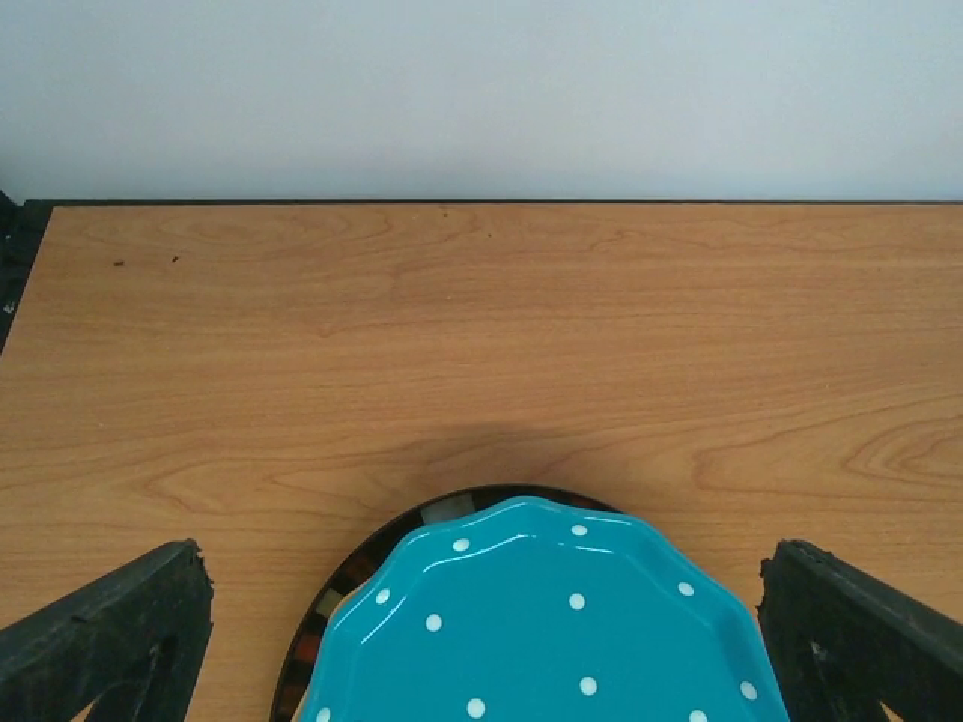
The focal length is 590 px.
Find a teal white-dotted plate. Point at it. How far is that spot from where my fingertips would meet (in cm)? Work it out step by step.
Where the fingertips would meet: at (484, 578), depth ≈ 9.5 cm
Teal white-dotted plate: at (527, 609), depth ≈ 25.6 cm
Ahead = object depth - fingertip depth = 25.6 - 9.5 = 16.1 cm
Right of the fingertips ≈ 2.1 cm
Down from the fingertips ≈ 7.3 cm
Total distance = √(ahead² + right² + down²) = √(16.1² + 2.1² + 7.3²) = 17.8 cm
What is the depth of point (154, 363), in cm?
36.0
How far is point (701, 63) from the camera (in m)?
0.339
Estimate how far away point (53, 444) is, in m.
0.335
